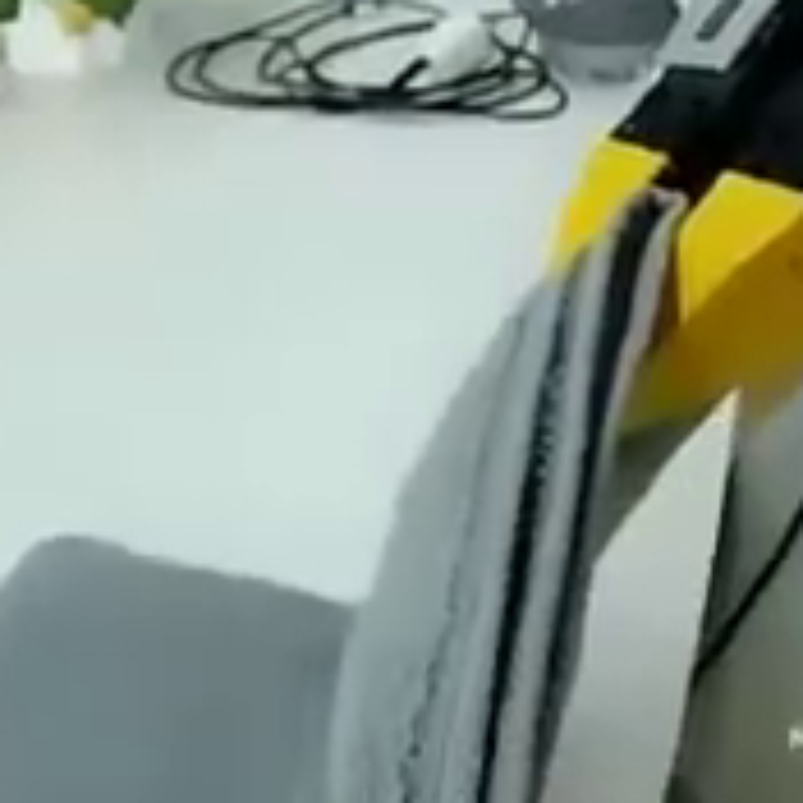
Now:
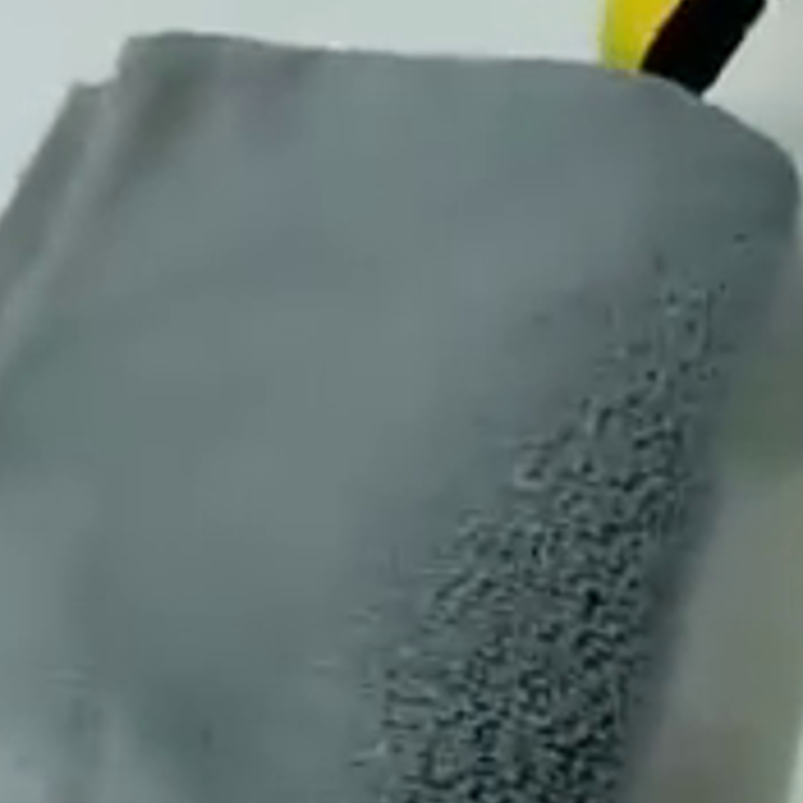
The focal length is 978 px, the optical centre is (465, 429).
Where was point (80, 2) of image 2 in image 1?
out of view
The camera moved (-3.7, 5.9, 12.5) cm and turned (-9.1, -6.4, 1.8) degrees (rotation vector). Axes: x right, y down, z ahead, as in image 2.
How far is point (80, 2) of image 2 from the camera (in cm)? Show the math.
Same point in image 1: out of view, so can't triangulate
Estimated depth: about 37.1 cm
